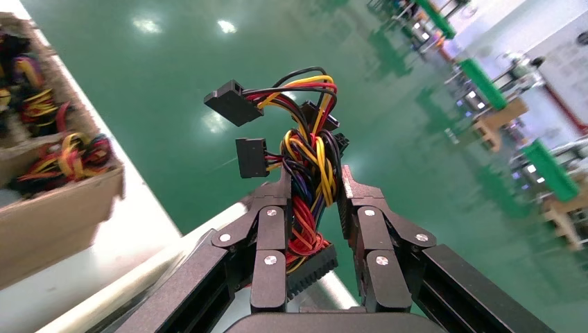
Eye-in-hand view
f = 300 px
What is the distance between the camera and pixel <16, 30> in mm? About 379 millimetres from the camera.
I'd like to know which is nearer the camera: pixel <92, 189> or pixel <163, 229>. Pixel <92, 189> is closest.
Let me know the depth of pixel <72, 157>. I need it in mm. 356 millimetres from the camera.
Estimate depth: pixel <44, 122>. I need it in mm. The depth is 389 millimetres.
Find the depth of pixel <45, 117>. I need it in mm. About 388 millimetres.
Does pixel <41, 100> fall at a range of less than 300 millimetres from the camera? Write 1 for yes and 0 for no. 0
